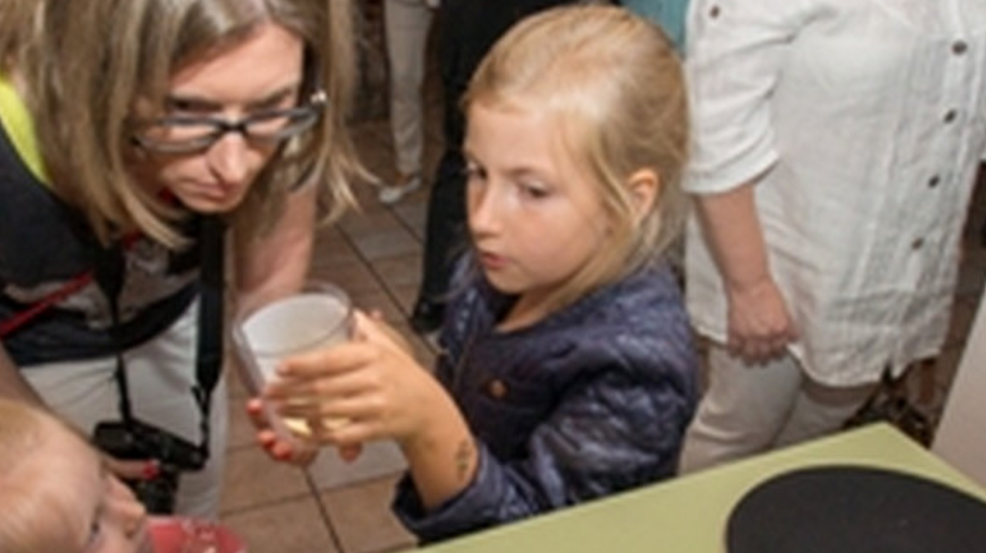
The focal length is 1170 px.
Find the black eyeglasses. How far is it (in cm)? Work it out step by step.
Location: (219, 128)
Endpoints: (133, 140), (319, 116)
Apparent span = sqrt((319 - 133)**2 + (140 - 116)**2) = 188 px
True span ~ 14.4 cm
Depth = focal length * true span / apparent span = 1170 * 14.4 / 188 = 89.6 cm
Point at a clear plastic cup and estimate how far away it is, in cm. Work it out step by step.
Location: (293, 335)
Endpoints: (255, 390), (333, 285)
Apparent span = sqrt((333 - 255)**2 + (390 - 285)**2) = 131 px
True span ~ 9.0 cm
Depth = focal length * true span / apparent span = 1170 * 9.0 / 131 = 80.4 cm
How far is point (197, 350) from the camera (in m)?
1.240
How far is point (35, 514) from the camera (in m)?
0.837
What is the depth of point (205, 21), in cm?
85.6
